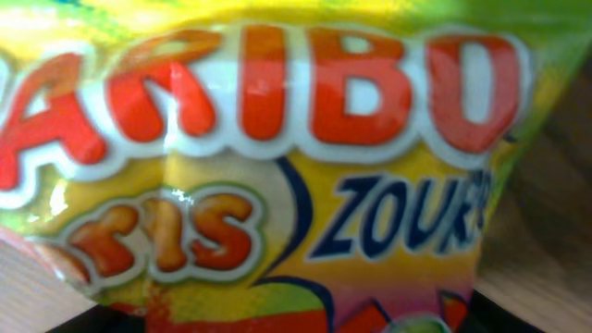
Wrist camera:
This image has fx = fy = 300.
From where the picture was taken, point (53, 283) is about 5 in away.
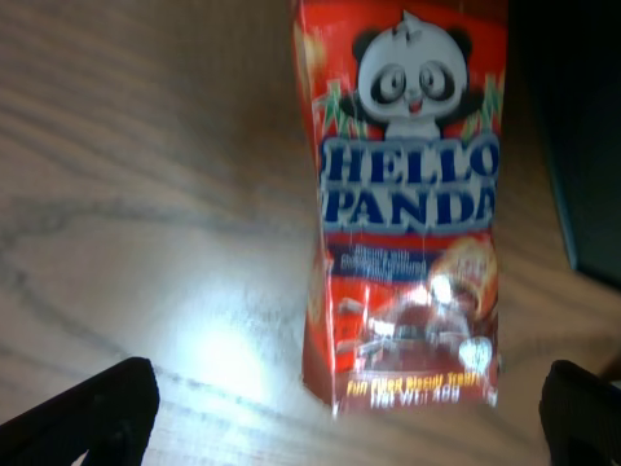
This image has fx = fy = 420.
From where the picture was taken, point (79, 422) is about 3 in away.
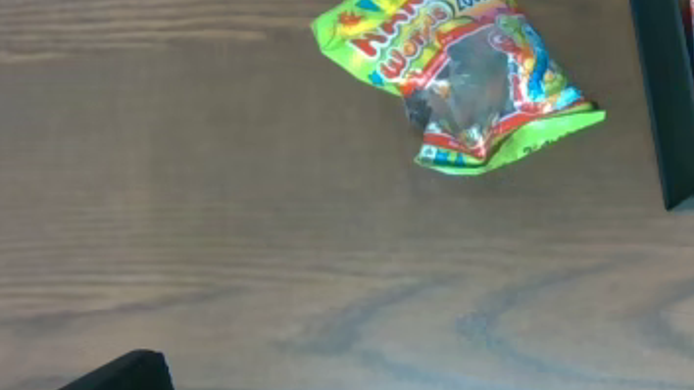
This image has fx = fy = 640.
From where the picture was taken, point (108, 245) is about 19 in away.
